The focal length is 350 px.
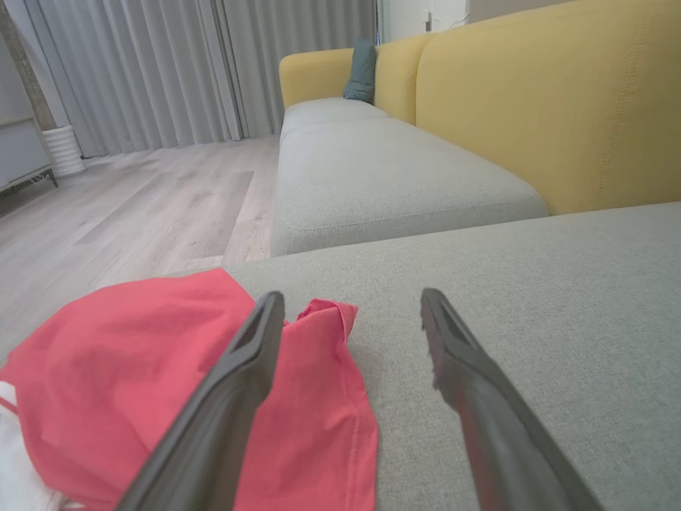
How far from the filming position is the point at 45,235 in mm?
1701

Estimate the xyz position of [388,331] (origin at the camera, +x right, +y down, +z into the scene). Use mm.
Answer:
(42, 67, 302)

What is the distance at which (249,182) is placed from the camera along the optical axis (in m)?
2.17

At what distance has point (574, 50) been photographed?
0.62 metres

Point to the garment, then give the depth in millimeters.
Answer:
(109, 376), 211 millimeters

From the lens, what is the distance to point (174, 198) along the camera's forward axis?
2014 mm

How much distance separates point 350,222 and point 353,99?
1.95 m

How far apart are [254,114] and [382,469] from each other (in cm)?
377.2

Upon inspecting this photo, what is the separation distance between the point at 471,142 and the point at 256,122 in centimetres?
296.8

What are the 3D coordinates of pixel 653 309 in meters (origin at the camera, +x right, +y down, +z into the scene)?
(0.276, 0.047, 0.287)

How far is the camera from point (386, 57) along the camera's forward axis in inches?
76.00

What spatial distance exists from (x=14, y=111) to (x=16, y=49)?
44.3cm

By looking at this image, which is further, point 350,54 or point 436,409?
point 350,54

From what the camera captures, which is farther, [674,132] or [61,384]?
[674,132]

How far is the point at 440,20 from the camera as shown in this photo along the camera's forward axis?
1927mm

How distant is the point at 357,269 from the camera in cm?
41.2

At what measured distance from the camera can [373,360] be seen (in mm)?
276

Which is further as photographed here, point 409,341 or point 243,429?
point 409,341
